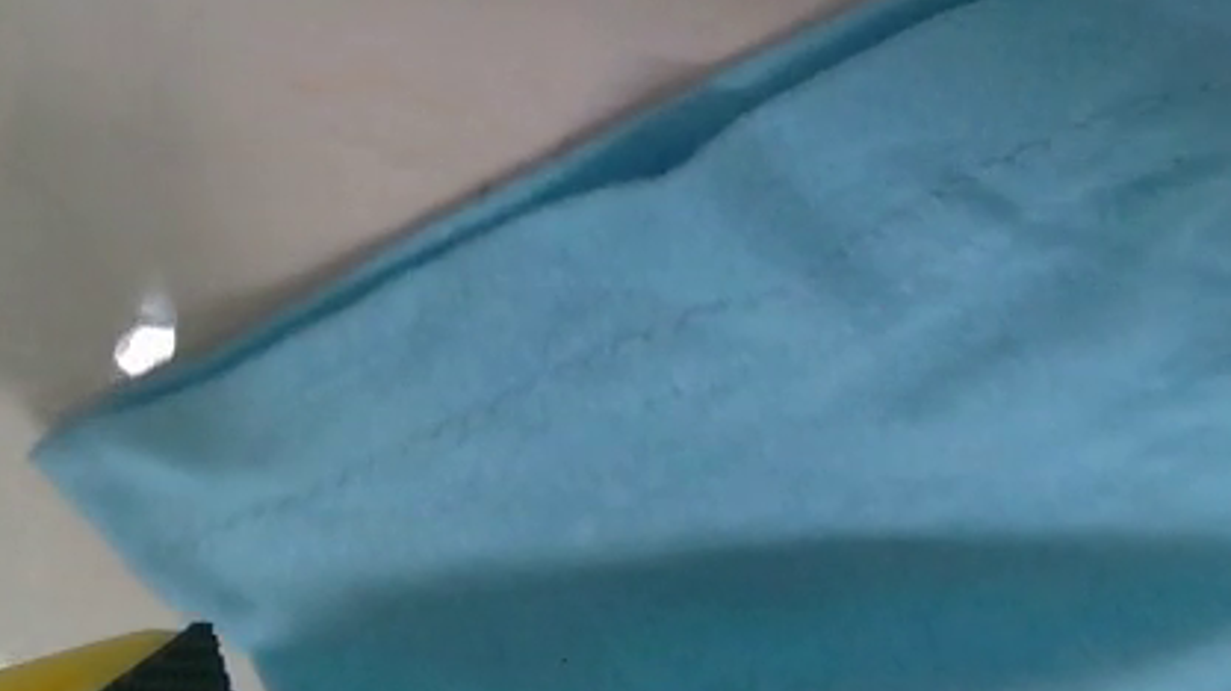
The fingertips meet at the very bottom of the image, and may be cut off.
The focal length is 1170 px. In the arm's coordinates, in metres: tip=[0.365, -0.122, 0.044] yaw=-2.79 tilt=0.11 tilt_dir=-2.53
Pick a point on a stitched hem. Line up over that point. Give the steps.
Stitched hem: at (751, 302)
Spot straight below the gripper: (711, 498)
Gap right in the image: about 0.004 m
Gap up in the image: about 0.022 m
Image right, in the arm's axes = (cos(yaw), sin(yaw)) = (cos(-2.79), sin(-2.79)) = (-0.939, -0.344)
Image up, in the arm's axes = (-sin(yaw), cos(yaw)) = (0.344, -0.939)
Move = gap right * image right + gap up * image up = 0.004 * (-0.939, -0.344) + 0.022 * (0.344, -0.939) = (0.004, -0.022) m
Goal = tip + move = (0.365, -0.122) + (0.004, -0.022) = (0.369, -0.144) m
Distance to move = sqrt(0.004^2 + (-0.022)^2) = 0.022 m
Already lined up (within 0.02 m)? 0.022 >= 0.02, so no
